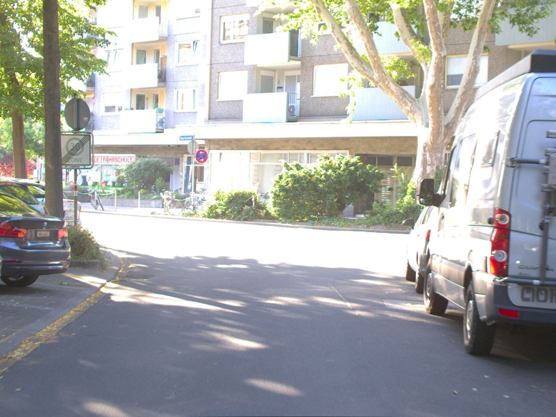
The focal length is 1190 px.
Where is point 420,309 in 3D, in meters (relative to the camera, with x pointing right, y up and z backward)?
(1.86, -1.30, -15.43)

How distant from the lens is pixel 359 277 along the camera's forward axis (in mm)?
20165

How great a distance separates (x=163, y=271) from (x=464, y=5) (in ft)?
72.1

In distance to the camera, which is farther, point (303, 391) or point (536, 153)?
point (536, 153)

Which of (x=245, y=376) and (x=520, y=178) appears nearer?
(x=245, y=376)

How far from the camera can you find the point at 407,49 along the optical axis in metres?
49.4

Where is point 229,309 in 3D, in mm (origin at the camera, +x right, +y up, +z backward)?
(-599, -1244, -14789)

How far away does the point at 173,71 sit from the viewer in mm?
73406

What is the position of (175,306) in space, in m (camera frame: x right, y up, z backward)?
(-1.30, -1.23, -15.08)

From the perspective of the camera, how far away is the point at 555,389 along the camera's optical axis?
31.7ft

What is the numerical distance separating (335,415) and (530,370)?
2.88 meters

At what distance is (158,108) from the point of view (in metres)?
71.6

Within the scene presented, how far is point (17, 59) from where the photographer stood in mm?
31863

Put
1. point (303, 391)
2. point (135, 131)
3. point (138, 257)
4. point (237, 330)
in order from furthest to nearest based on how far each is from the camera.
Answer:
point (135, 131) → point (138, 257) → point (237, 330) → point (303, 391)

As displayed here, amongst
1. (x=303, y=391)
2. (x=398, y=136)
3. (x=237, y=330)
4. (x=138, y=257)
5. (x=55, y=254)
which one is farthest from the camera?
(x=398, y=136)

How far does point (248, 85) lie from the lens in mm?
58342

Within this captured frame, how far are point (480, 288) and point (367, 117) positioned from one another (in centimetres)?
3991

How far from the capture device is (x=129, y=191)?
6550cm

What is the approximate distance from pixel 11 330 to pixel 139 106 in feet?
206

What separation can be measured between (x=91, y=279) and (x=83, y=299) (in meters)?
2.98

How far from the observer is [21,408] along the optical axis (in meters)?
8.27

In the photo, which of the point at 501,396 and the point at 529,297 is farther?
the point at 529,297

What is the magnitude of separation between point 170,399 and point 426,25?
37.3 m
